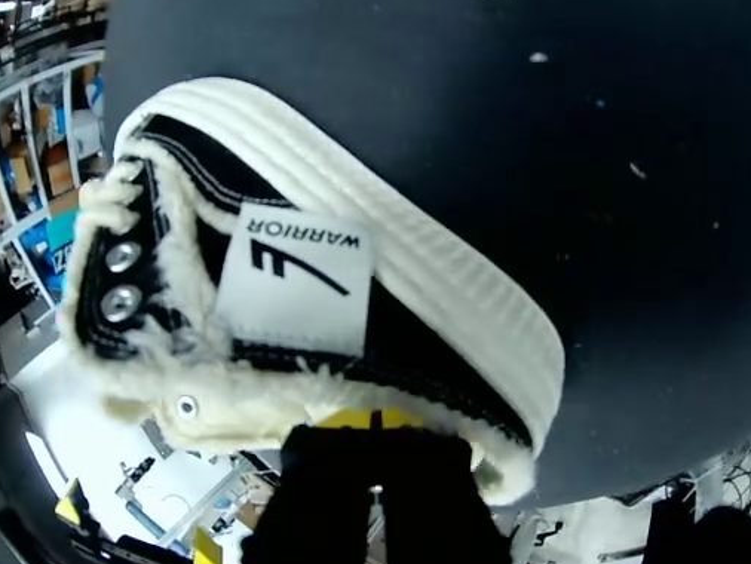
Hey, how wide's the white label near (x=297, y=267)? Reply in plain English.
Best guess: 3.7 centimeters.
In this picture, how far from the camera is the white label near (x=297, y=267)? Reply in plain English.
The depth is 7.4 centimeters.
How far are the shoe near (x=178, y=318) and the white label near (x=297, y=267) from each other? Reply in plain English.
It comes to 3.1 centimeters.
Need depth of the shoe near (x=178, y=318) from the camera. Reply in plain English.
That's 6.0 centimeters.
